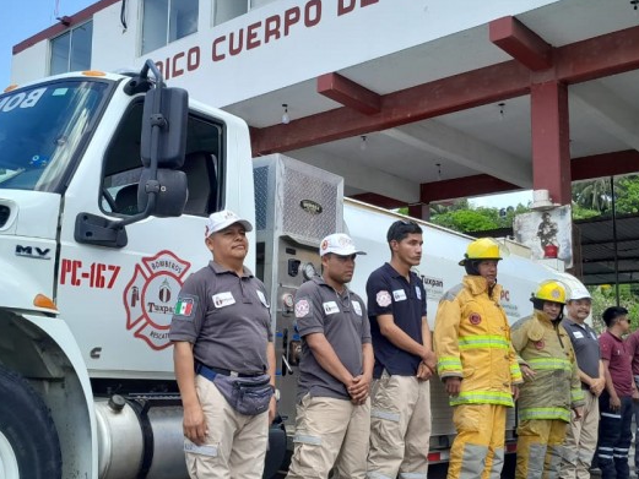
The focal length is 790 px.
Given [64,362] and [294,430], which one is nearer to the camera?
[64,362]

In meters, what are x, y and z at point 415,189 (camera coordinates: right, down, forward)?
(2.21, -1.17, 18.56)

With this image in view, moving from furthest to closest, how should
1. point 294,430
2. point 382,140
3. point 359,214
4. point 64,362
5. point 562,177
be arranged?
point 382,140, point 562,177, point 359,214, point 294,430, point 64,362

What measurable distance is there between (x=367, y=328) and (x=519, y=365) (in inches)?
85.7

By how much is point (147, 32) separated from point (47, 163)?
38.8 ft

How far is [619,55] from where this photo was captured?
1022 cm

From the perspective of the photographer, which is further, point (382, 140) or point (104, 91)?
point (382, 140)

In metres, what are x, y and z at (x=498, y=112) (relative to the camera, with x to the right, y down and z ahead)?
(2.97, -2.12, 13.35)

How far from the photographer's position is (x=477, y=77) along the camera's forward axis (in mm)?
11481

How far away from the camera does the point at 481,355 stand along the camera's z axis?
559 centimetres

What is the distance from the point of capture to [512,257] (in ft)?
26.5

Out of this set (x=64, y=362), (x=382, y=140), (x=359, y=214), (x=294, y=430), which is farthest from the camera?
(x=382, y=140)

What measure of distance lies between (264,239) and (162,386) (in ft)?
3.74

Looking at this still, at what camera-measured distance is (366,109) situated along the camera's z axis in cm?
1246

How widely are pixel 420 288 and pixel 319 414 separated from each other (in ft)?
4.60

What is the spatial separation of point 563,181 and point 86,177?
25.7ft

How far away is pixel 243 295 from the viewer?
3832 millimetres

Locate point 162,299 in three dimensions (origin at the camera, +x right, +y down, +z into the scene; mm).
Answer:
(-832, 318, 4168)

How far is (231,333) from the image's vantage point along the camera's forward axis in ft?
12.3

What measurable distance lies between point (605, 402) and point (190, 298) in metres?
5.64

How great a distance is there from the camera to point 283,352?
4.99m

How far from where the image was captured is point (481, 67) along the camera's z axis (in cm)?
1143

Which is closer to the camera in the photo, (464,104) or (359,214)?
(359,214)
